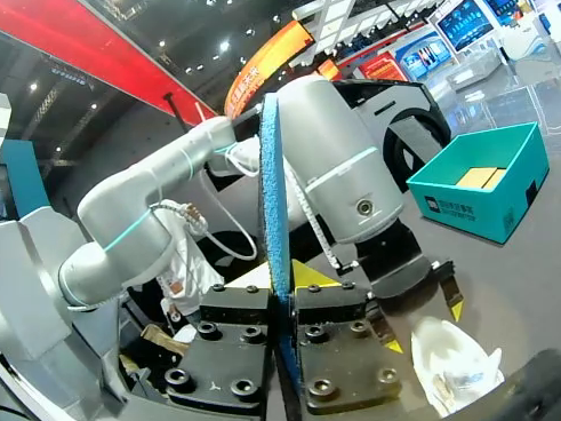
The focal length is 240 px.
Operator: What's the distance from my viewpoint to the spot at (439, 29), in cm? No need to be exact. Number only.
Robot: 489
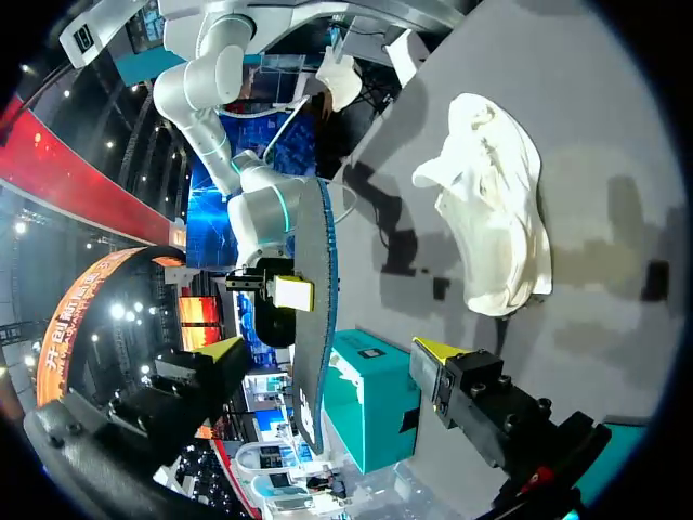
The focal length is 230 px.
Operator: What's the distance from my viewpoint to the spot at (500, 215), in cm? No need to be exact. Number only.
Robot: 17
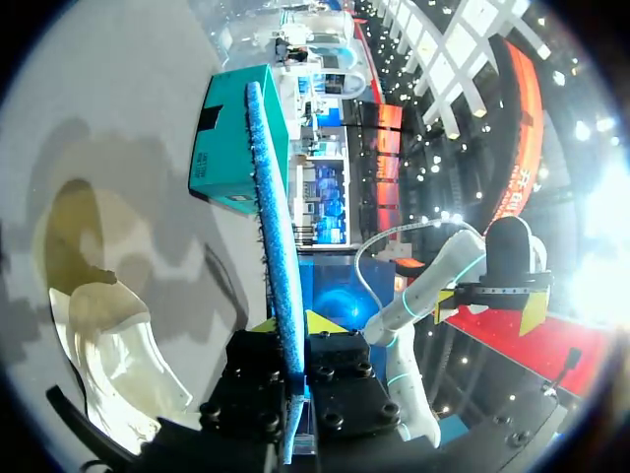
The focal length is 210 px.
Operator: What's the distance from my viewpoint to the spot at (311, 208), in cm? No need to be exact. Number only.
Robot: 647
